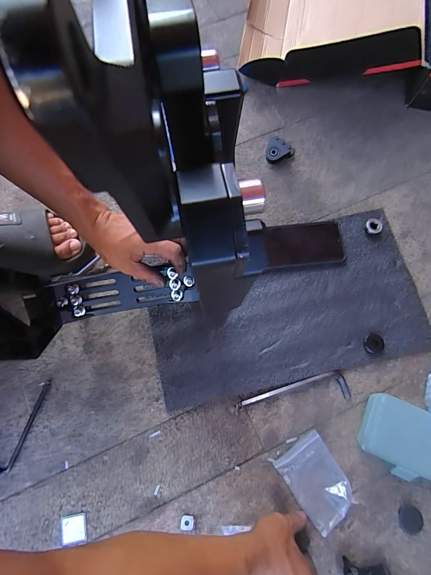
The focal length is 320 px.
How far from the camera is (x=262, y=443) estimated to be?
18.88 inches

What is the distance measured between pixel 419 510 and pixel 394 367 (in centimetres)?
19.9

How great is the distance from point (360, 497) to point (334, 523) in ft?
0.17

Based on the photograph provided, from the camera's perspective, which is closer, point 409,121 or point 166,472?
point 166,472

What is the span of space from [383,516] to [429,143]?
636mm

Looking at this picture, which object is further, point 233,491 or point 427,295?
point 427,295

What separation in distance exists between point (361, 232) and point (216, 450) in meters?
0.43

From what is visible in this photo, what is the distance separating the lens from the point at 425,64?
1.806ft

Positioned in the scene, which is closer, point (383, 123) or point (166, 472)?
point (166, 472)

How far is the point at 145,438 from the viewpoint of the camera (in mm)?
478

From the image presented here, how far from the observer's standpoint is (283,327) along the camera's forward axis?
0.52 metres

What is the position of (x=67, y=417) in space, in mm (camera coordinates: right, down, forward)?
(-225, 197, 485)

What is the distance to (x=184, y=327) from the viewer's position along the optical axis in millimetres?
507

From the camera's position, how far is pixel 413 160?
1.957ft

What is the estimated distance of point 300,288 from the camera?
53.1 cm

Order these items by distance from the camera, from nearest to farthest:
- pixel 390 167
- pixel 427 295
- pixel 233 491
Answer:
1. pixel 233 491
2. pixel 427 295
3. pixel 390 167

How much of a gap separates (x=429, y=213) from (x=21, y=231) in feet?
2.27

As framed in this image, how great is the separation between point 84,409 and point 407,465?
1.547ft

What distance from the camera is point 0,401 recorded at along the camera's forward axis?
1.592ft

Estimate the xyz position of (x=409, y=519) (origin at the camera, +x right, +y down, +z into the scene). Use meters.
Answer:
(0.276, 0.330, 0.453)

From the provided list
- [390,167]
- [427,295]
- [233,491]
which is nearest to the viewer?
[233,491]

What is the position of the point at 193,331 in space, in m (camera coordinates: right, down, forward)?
(-0.034, 0.070, 0.506)

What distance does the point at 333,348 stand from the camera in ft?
1.67
